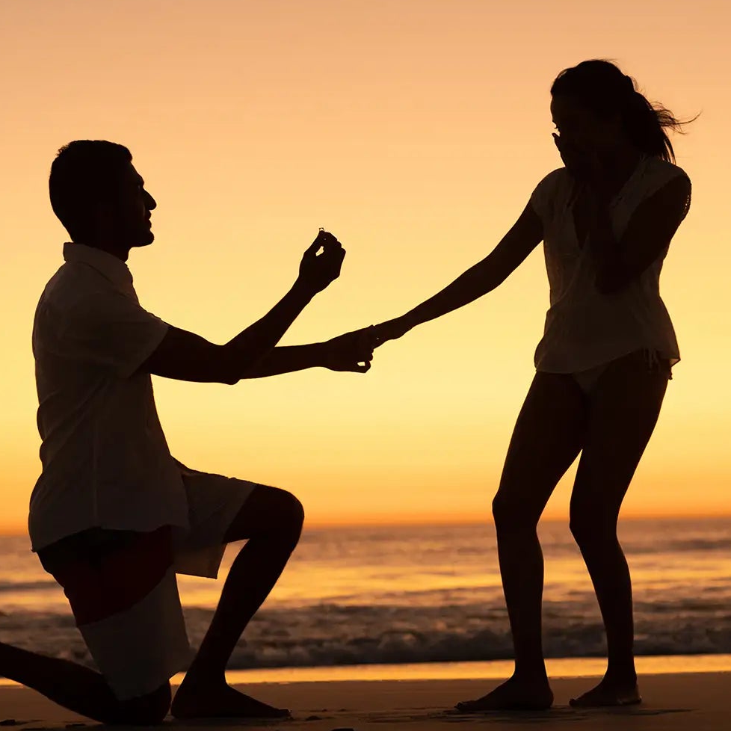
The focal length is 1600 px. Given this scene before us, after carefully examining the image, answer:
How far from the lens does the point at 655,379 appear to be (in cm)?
507

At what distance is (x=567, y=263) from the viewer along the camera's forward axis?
17.1 feet

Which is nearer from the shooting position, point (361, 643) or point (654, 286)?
point (654, 286)

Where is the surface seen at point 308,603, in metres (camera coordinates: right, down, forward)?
(-0.59, 2.44, 16.44)

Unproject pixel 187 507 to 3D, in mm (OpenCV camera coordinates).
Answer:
(-526, 418, 4718)

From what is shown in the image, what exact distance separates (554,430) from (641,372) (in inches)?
13.4

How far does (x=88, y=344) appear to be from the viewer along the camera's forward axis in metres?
4.63

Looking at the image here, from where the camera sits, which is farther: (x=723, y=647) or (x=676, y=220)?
(x=723, y=647)

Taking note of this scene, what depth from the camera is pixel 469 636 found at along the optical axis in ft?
41.2

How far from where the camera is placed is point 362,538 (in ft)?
131

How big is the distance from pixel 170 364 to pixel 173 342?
0.06 m

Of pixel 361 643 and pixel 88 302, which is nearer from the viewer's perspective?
pixel 88 302

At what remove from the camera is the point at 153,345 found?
4.62 meters

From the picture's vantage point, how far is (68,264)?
4760mm

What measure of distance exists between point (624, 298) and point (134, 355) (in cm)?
155

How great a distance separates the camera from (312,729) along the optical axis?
14.5 ft

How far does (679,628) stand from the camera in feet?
42.5

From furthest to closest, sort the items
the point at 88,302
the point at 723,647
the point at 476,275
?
the point at 723,647, the point at 476,275, the point at 88,302

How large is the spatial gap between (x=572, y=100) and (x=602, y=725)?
2008mm

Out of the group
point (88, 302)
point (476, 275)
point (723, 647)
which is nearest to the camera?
point (88, 302)

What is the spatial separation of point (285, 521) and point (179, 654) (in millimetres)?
509

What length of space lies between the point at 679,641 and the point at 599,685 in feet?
22.9

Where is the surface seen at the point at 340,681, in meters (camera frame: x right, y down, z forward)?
(-0.12, 1.48, 7.53)
